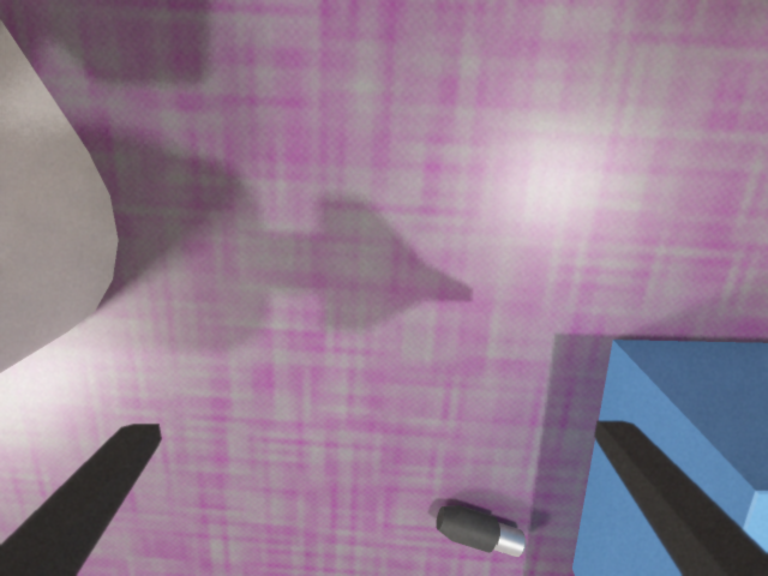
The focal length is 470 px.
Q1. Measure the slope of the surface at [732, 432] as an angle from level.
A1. 90 deg

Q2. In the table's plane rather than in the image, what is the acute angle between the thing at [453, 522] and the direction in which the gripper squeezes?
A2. 19 deg

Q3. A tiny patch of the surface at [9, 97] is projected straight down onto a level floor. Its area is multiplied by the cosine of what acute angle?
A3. 90 deg

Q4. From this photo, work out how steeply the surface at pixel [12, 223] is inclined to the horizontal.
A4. 90 deg

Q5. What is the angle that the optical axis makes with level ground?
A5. 70 deg

